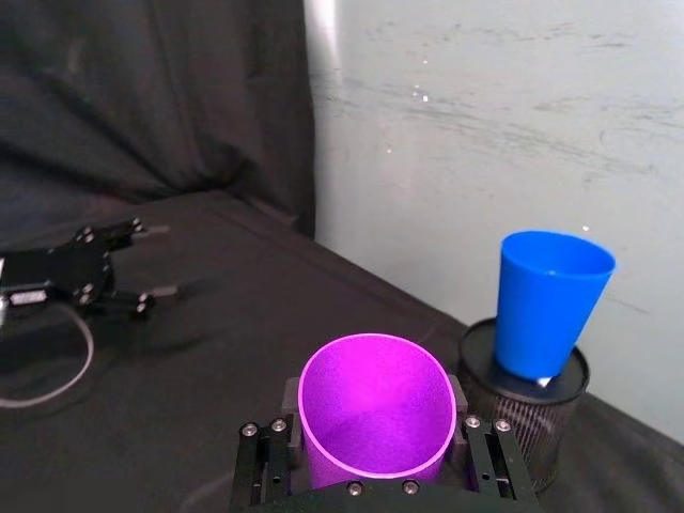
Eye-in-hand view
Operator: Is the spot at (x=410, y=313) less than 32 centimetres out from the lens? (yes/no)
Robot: no
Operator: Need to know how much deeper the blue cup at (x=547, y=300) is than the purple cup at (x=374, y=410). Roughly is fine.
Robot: 6 centimetres
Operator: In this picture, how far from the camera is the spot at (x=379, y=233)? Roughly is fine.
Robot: 95 centimetres
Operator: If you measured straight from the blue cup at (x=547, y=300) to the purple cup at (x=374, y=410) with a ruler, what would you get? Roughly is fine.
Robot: 12 centimetres
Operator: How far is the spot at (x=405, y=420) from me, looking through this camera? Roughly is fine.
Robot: 17 centimetres
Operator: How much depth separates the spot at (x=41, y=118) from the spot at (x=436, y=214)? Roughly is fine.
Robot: 17 centimetres
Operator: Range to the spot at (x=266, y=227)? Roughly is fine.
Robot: 70 centimetres
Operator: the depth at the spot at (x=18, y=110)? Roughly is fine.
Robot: 61 centimetres
